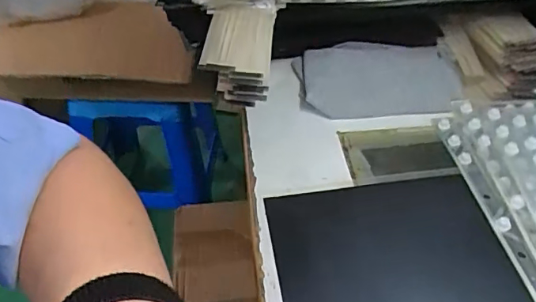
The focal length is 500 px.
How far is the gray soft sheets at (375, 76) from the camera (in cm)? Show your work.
Opposite edges: (299, 93), (460, 82)
Real span ≈ 16.2 cm
Apparent span = √((460 - 299)² + (93 - 82)²) = 161 px
Distance from the camera = focal length × real span / apparent span = 500 × 16.2 / 161 = 50.3 cm
